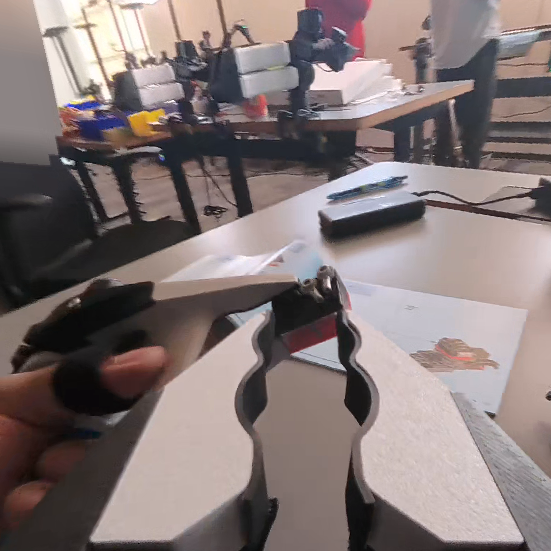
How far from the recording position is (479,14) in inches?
78.38

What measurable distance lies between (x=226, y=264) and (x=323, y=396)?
264mm

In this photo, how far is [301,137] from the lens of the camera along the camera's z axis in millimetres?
1389

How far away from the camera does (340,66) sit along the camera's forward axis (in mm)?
1428

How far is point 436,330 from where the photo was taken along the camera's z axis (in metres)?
0.30

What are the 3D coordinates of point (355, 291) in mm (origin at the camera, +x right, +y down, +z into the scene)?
(79, 20, 380)

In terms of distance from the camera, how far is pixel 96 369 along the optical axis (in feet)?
0.50

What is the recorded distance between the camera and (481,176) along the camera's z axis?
0.64 meters

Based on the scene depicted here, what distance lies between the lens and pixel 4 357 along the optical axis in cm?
38.4

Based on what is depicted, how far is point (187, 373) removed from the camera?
100mm

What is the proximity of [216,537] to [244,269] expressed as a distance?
409mm

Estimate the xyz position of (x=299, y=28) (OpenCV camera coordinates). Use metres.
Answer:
(0.085, -0.703, 1.347)

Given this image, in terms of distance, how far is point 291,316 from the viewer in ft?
0.55

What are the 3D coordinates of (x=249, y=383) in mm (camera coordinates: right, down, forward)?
(-6, 28, 97)
